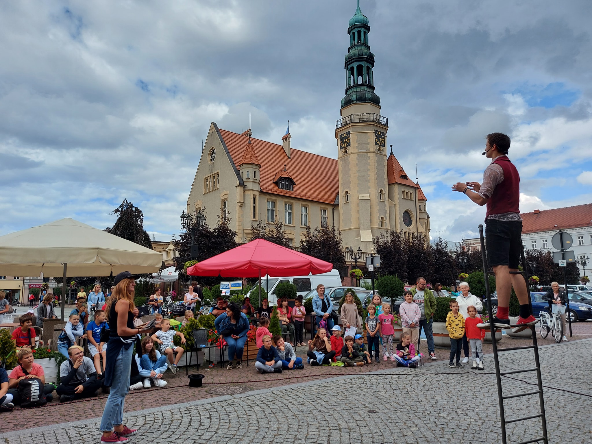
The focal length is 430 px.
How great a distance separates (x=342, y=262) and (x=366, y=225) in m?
7.99

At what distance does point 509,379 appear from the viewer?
8109mm

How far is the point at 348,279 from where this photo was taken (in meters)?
37.2

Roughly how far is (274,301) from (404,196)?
98.3 feet

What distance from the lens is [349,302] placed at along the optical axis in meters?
11.8

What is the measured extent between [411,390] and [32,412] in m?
6.07

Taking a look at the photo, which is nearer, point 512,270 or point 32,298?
point 512,270

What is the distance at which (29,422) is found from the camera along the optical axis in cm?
590

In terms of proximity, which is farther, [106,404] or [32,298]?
[32,298]

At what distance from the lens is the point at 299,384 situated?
8.02 metres

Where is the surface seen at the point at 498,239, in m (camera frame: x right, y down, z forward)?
(1.69, 0.15, 3.57)

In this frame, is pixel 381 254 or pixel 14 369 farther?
pixel 381 254

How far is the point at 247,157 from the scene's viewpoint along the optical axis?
40406 millimetres

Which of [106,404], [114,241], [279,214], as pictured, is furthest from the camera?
[279,214]

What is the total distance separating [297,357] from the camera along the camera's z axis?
33.7 feet

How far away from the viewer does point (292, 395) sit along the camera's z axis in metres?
7.11

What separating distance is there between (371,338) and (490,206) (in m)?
7.65

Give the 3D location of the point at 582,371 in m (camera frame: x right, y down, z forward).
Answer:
(5.87, 3.07, 8.73)

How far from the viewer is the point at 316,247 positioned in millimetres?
33875

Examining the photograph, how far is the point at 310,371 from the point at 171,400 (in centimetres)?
340

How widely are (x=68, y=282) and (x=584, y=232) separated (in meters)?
79.8

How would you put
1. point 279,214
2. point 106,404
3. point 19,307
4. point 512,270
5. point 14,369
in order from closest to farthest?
point 512,270 < point 106,404 < point 14,369 < point 279,214 < point 19,307

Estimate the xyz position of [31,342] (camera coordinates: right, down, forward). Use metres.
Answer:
(-5.34, 2.43, 8.62)
